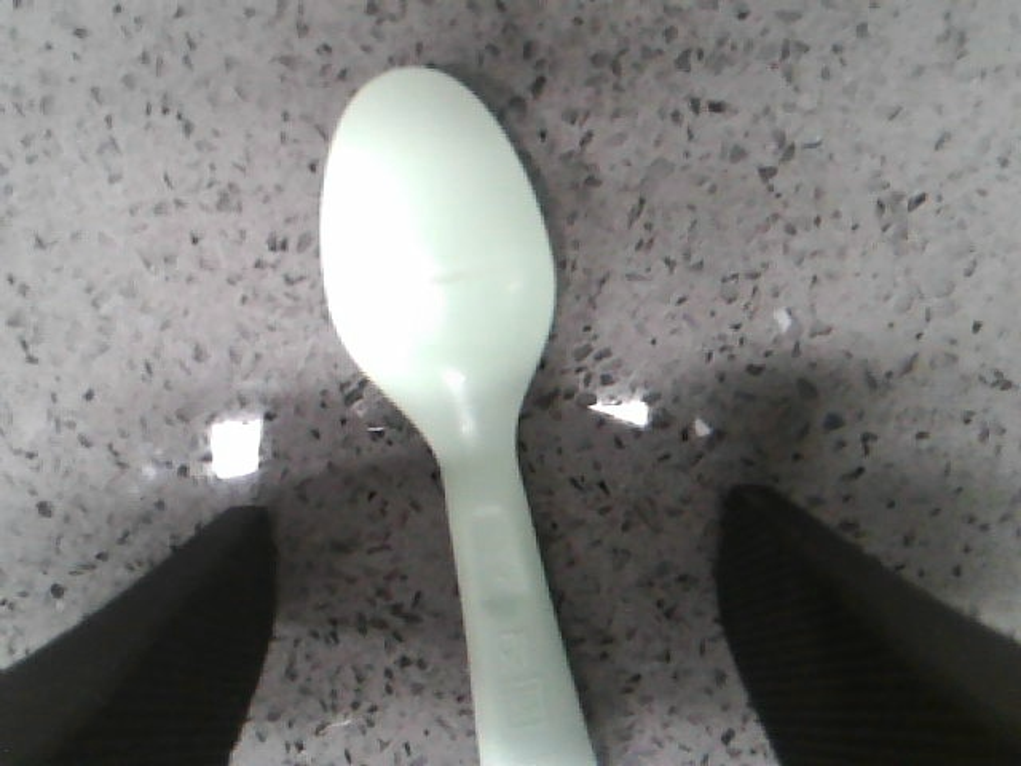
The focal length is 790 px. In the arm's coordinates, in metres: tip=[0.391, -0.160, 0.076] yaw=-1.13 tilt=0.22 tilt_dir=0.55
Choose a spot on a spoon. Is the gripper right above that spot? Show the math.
Spoon: pixel (434, 243)
Where the gripper would land: (494, 545)
Error right in the picture ≈ -0.009 m
Error up in the picture ≈ 0.046 m
Picture right, in the arm's axes = (cos(yaw), sin(yaw)) = (cos(-1.13), sin(-1.13)) = (0.427, -0.904)
Picture up, in the arm's axes = (-sin(yaw), cos(yaw)) = (0.904, 0.427)
Move = error right * picture right + error up * picture up = -0.009 * (0.427, -0.904) + 0.046 * (0.904, 0.427) = (0.038, 0.028) m
Goal = tip + move = (0.391, -0.160) + (0.038, 0.028) = (0.429, -0.132) m
Length of the move = sqrt(0.038^2 + 0.028^2) = 0.047 m
Lined up (within 0.02 m)? 0.047 >= 0.02, so no
